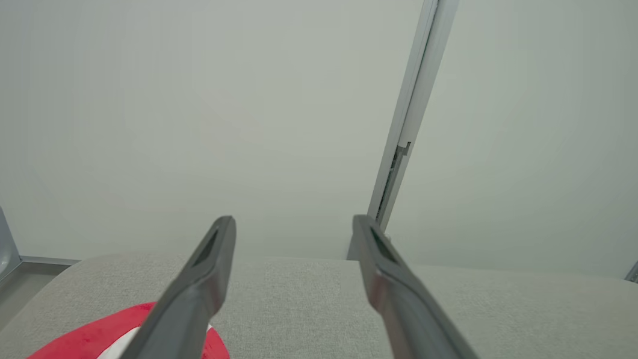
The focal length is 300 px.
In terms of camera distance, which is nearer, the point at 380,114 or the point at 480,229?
the point at 380,114

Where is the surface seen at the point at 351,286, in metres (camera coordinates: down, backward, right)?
(0.154, -0.420, 0.047)

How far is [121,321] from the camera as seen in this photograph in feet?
0.920

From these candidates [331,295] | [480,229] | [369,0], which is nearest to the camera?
[331,295]

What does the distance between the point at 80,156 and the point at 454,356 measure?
82.1 cm

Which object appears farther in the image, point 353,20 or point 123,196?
point 123,196

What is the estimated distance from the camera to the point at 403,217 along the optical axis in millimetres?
811

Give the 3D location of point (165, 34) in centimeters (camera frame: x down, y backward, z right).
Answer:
(-28.4, -57.2, -29.9)

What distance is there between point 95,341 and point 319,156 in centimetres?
54.5

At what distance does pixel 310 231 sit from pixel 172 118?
0.431m

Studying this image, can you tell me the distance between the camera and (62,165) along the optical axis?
639mm

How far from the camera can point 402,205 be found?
79.5 cm

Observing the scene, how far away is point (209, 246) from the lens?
0.280 feet

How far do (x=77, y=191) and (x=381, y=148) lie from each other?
0.738 meters

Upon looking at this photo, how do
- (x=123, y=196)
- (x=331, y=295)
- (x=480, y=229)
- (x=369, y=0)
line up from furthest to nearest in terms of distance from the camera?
1. (x=480, y=229)
2. (x=123, y=196)
3. (x=369, y=0)
4. (x=331, y=295)

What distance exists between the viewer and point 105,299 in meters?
0.331

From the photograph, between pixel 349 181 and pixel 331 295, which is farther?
pixel 349 181

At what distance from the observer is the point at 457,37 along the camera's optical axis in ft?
2.122

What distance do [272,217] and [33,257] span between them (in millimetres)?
674

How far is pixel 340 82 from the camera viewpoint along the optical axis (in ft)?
2.136

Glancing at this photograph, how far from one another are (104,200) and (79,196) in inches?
2.36

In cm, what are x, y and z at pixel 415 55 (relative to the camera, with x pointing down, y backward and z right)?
(-26.1, -65.1, 20.3)

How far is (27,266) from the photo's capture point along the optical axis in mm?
738
